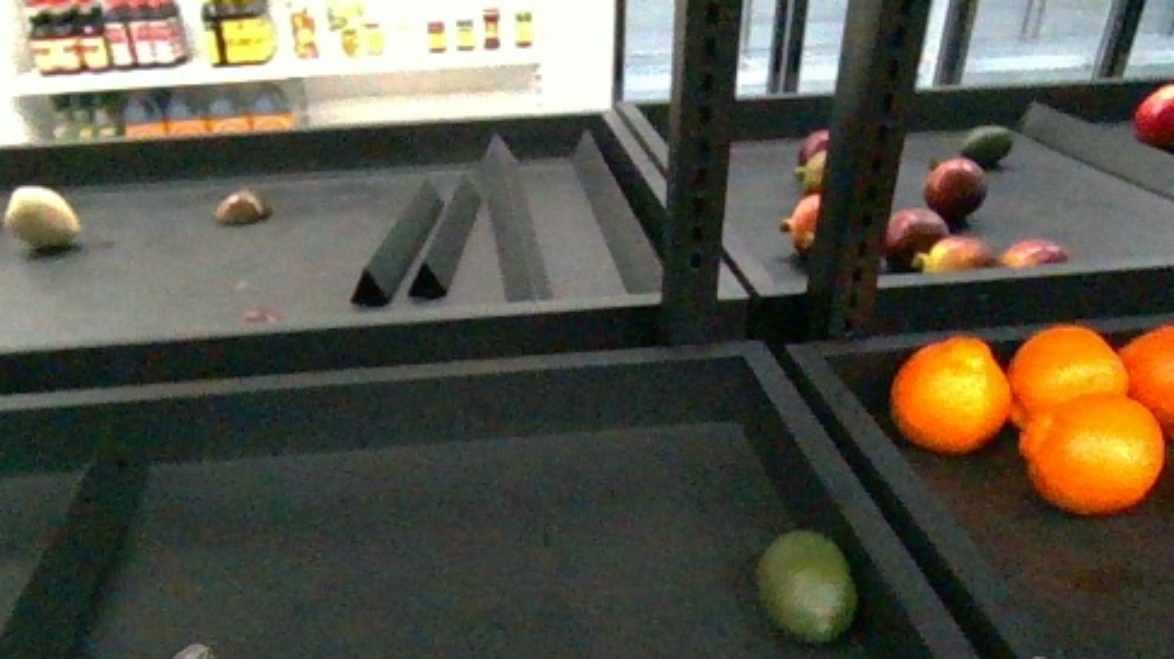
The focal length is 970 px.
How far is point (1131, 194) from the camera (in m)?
1.359
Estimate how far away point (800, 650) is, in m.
0.657
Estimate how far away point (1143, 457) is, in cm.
72.3
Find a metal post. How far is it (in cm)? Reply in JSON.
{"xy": [863, 182], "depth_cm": 81.8}
